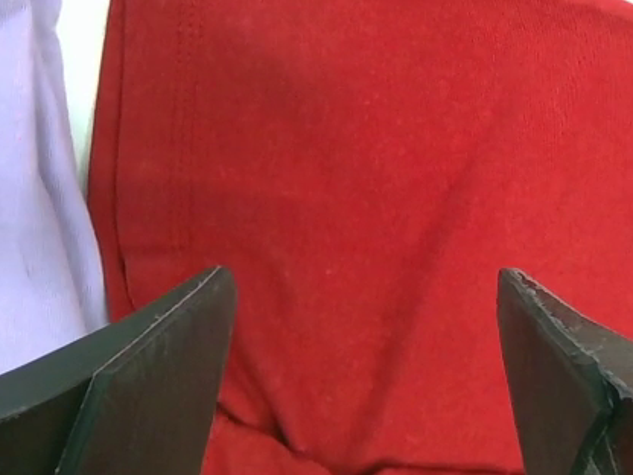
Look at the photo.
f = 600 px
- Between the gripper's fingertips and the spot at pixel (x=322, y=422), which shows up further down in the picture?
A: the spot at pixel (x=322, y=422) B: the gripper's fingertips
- A
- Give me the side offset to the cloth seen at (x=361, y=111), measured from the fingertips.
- Left by 5 mm
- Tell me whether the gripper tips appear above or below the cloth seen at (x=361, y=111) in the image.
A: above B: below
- B
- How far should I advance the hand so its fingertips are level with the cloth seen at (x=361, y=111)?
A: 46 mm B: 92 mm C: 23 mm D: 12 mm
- B
